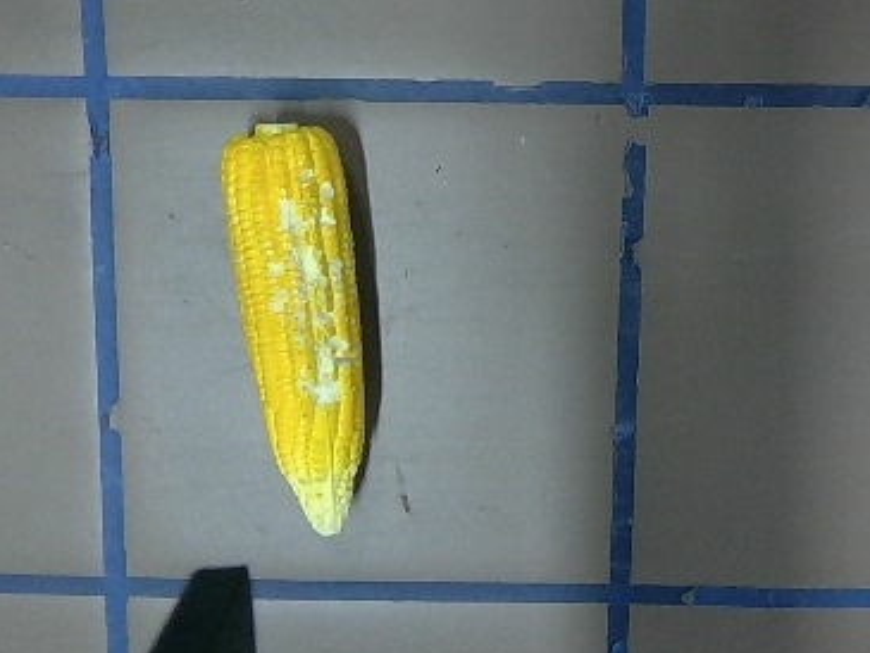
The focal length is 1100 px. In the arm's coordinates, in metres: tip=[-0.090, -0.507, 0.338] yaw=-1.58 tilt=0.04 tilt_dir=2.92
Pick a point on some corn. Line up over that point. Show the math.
Corn: pixel (284, 182)
Where the gripper would land: (530, 207)
Gap right in the picture ~ -0.103 m
Gap up in the picture ~ 0.017 m
Picture right, in the arm's axes = (cos(yaw), sin(yaw)) = (cos(-1.58), sin(-1.58)) = (-0.009, -1.000)
Picture up, in the arm's axes = (-sin(yaw), cos(yaw)) = (1.000, -0.009)
Move = gap right * picture right + gap up * picture up = -0.103 * (-0.009, -1.000) + 0.017 * (1.000, -0.009) = (0.018, 0.103) m
Target = tip + move = (-0.090, -0.507) + (0.018, 0.103) = (-0.072, -0.404) m
Length of the move = sqrt(0.018**2 + 0.103**2) = 0.105 m
Lined up already (within 0.02 m)? 0.105 >= 0.02, so no
